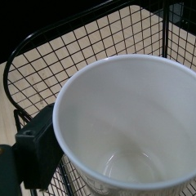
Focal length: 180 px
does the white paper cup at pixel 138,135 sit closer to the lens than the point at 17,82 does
Yes.
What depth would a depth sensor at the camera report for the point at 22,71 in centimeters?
41.9 cm.
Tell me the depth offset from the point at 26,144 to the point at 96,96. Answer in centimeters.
2.7 cm.
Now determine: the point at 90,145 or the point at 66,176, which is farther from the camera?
The point at 66,176.
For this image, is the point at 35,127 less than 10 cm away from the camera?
Yes.
